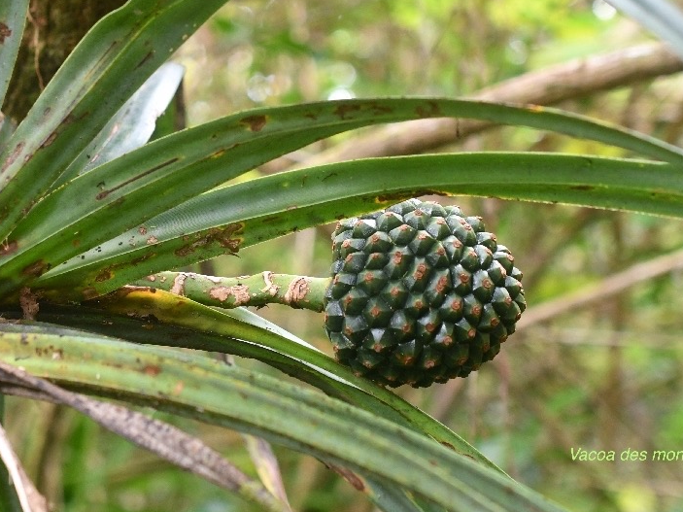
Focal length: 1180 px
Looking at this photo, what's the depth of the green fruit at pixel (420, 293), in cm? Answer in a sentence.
The green fruit at pixel (420, 293) lies at roughly 58 cm from the camera.
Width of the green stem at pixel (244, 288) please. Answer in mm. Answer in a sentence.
From the image, the width of the green stem at pixel (244, 288) is estimated at 14 mm.
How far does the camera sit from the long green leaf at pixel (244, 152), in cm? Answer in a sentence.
From the lens, the long green leaf at pixel (244, 152) is about 57 cm away.
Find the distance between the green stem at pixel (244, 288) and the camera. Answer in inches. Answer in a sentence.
The depth of the green stem at pixel (244, 288) is 24 in.
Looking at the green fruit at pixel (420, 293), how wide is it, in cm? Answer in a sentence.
The real width of the green fruit at pixel (420, 293) is roughly 10 cm.
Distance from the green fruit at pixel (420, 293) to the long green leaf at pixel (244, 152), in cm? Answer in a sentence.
The vector from the long green leaf at pixel (244, 152) to the green fruit at pixel (420, 293) has a length of 11 cm.
